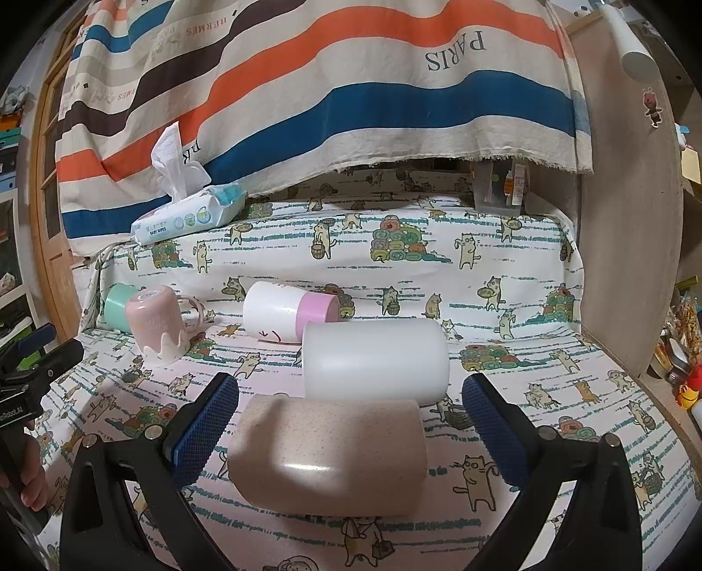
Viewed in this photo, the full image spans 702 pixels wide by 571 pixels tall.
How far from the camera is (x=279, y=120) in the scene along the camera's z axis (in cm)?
34.2

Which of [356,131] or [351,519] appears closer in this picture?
[351,519]

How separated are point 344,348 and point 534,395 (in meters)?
0.20

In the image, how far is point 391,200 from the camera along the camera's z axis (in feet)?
1.40

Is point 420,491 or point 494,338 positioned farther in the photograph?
point 494,338

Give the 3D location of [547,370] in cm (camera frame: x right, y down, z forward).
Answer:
(22.7, 8.5, 24.4)

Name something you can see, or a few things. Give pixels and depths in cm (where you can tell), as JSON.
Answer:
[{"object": "table", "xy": [460, 531]}, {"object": "beige cup", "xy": [327, 455], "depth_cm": 11.5}]

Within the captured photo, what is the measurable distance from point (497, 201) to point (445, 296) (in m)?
0.16

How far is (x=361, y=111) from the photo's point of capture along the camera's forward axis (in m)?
0.27

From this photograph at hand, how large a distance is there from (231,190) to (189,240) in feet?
0.37

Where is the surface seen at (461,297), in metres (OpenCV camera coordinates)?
(0.165, 0.001, 0.379)

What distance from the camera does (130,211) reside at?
1.325 feet

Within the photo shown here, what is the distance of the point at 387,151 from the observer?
0.30m

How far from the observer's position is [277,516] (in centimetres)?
12.9

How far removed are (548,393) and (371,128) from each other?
0.36 meters

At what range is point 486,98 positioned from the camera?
0.23 m

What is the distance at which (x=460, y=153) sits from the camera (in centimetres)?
32.2

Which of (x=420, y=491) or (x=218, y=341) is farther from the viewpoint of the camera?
(x=218, y=341)
